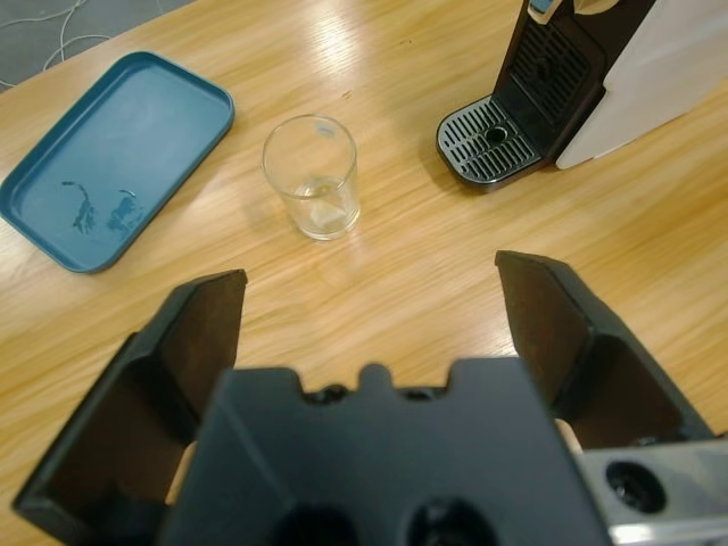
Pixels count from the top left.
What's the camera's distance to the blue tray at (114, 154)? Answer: 35.8 cm
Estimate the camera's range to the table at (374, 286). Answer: 31.2 cm
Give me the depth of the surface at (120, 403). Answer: 6.6 cm
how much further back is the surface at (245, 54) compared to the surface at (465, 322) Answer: 8.7 cm
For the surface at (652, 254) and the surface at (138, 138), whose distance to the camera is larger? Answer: the surface at (138, 138)
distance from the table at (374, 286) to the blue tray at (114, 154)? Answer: 31.6 cm
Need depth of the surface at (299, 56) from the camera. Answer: 38.2 cm
